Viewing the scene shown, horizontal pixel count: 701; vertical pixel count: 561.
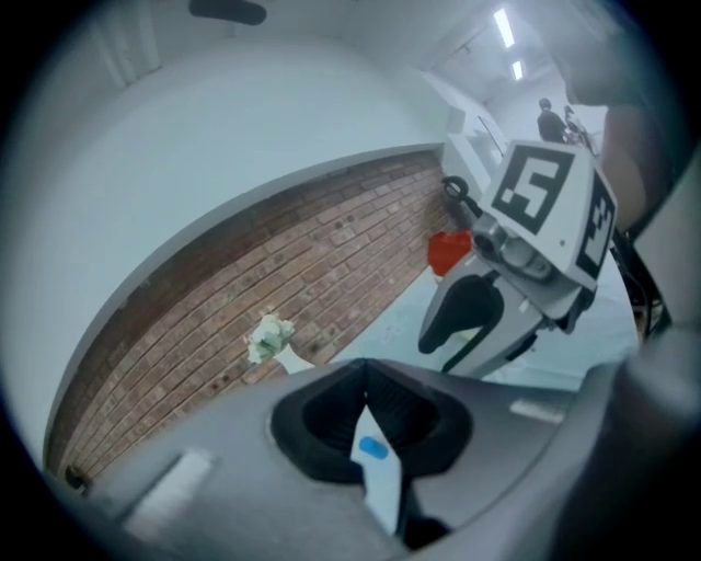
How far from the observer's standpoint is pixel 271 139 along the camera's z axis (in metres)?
0.455

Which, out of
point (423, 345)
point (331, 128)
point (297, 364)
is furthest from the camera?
point (331, 128)

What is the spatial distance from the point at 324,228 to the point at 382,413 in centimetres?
66.6

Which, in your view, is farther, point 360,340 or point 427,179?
point 427,179

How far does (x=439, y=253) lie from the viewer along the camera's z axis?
312mm

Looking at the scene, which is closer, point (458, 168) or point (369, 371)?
point (369, 371)

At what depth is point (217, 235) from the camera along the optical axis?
0.485m

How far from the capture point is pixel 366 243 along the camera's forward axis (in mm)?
743

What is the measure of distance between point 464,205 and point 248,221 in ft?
4.806

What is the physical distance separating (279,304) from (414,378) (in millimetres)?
584

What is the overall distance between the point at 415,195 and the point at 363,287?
677mm

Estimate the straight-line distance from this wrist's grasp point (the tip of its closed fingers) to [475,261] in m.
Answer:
0.132

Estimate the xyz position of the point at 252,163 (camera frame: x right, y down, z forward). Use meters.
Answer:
(-0.343, -0.380, 0.429)

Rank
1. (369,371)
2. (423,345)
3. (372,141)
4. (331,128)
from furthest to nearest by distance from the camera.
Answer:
1. (372,141)
2. (331,128)
3. (423,345)
4. (369,371)

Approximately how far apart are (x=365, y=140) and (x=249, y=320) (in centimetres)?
90.2

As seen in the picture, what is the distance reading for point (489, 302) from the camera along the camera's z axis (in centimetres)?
13.7

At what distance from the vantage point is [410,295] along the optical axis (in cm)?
73.8

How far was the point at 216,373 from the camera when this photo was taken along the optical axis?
1.446ft

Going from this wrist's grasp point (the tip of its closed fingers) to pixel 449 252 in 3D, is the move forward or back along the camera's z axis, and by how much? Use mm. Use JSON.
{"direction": "forward", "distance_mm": 177}

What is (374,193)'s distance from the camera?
0.786 meters

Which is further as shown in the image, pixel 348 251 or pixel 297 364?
pixel 348 251

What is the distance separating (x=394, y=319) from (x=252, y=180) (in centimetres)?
71.6

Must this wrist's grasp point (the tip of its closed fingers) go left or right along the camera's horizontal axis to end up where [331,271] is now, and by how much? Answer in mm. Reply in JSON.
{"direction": "left", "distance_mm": 107}

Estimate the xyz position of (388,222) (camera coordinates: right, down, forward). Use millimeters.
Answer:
(166, -282, 808)

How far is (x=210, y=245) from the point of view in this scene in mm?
474

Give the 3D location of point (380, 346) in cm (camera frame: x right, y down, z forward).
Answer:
(8.5, 23.6, 53.8)

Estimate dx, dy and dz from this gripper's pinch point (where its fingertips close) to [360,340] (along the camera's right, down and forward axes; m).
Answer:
(0.013, 0.198, 0.531)
